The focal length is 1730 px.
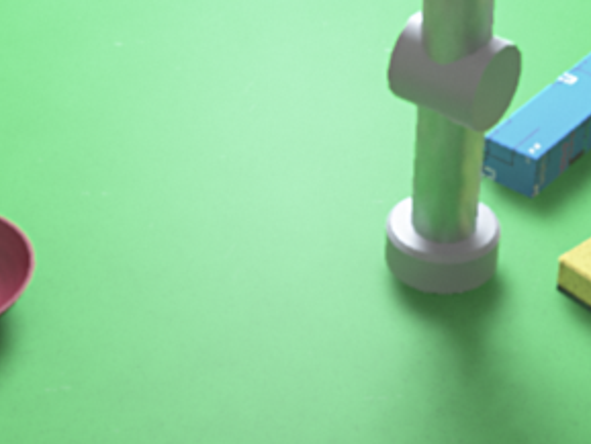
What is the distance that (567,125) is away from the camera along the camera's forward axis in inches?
51.87

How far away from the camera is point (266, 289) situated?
48.01 inches

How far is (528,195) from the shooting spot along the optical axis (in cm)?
130.6

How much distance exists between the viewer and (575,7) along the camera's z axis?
1.53 m
